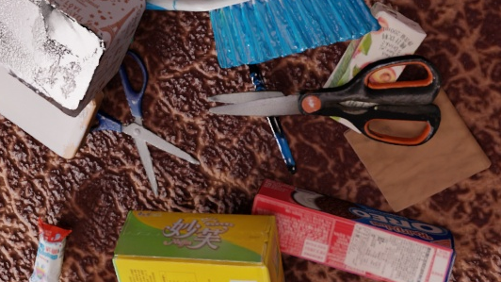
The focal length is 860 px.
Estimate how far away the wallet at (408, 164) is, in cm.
88.5
